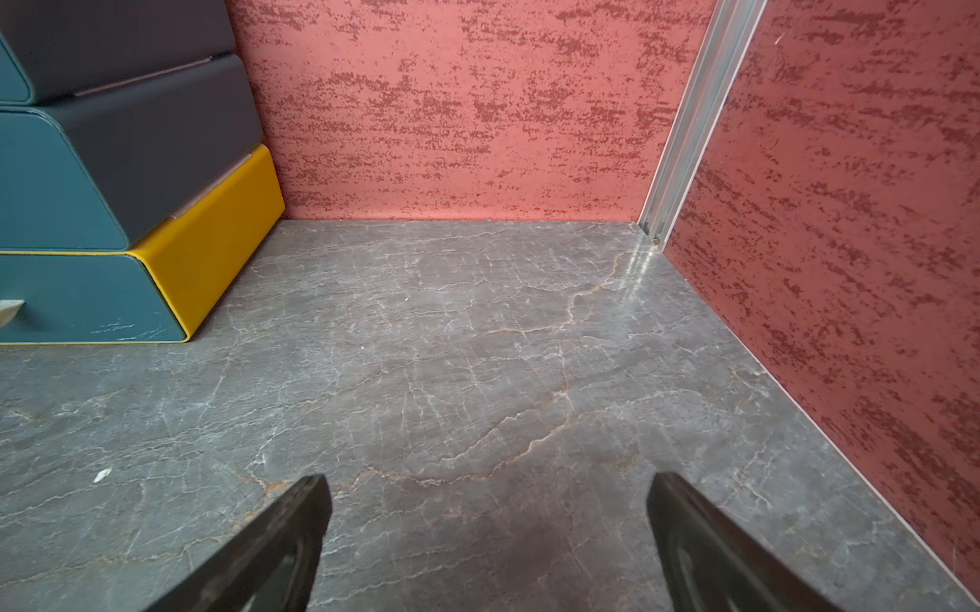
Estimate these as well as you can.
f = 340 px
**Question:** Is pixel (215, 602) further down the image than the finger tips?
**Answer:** yes

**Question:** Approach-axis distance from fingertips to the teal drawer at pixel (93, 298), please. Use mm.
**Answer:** 137

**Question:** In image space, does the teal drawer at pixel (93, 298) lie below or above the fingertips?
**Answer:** above

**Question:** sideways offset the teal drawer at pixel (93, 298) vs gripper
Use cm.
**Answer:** left: 25.9

